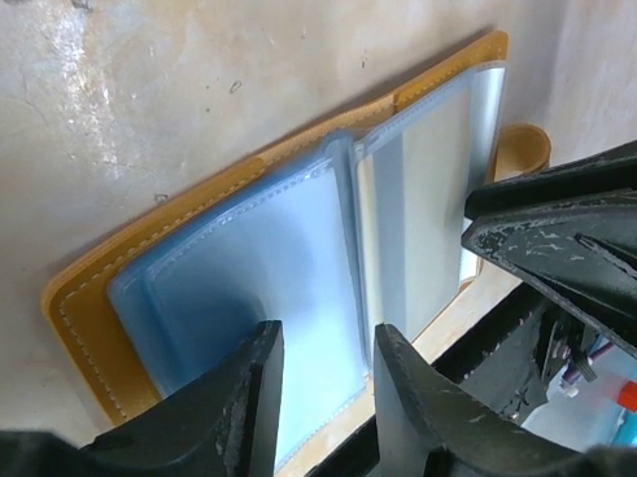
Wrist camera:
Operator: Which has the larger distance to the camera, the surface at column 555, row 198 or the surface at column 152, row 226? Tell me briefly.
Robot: Probably the surface at column 555, row 198.
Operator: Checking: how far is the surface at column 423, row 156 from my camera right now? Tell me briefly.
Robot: That's 18.0 cm.
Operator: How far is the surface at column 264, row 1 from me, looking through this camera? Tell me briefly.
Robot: It's 12.0 cm away.
